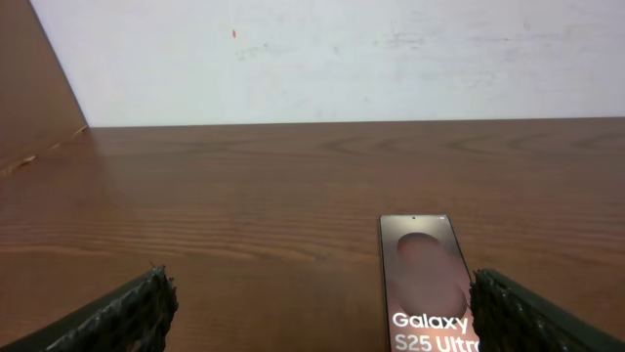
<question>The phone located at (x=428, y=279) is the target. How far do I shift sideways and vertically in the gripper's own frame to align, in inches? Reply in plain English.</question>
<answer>To line the gripper up with the phone located at (x=428, y=279) in its own frame, it should move 4.0 in to the right and 5.2 in down.</answer>
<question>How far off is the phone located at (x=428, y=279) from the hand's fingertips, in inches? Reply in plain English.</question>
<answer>Right now, the phone located at (x=428, y=279) is 8.6 in from the gripper tips.</answer>
